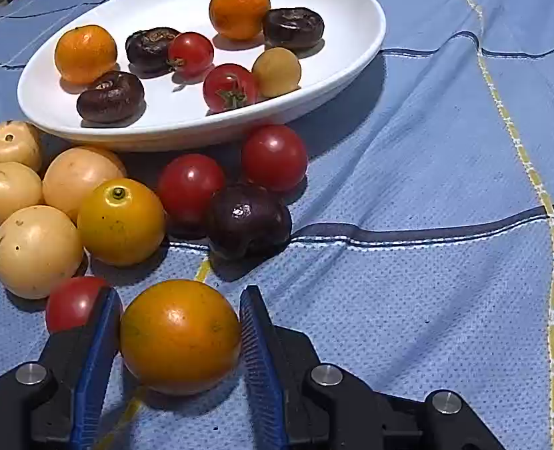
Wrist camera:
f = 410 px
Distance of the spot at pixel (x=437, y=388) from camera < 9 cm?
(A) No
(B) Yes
A
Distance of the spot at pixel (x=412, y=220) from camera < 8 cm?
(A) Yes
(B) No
B
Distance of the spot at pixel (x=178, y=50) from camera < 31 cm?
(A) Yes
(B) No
A
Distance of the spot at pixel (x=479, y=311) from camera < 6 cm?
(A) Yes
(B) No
B
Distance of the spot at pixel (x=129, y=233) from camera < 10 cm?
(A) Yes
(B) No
B
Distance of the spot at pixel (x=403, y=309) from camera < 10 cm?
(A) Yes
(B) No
B
